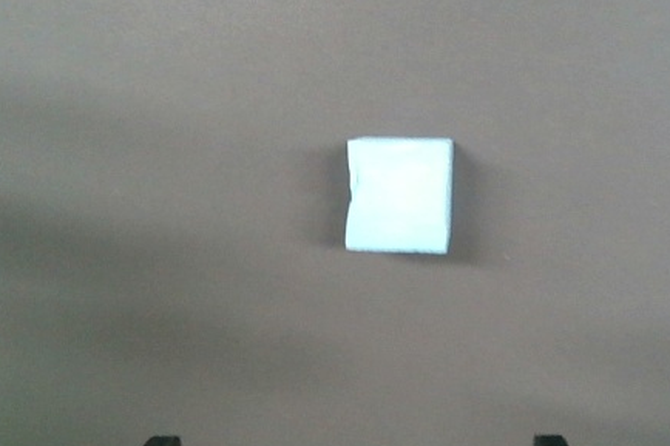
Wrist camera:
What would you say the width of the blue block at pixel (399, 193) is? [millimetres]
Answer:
62 millimetres
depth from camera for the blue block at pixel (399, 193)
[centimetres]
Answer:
36.5 centimetres
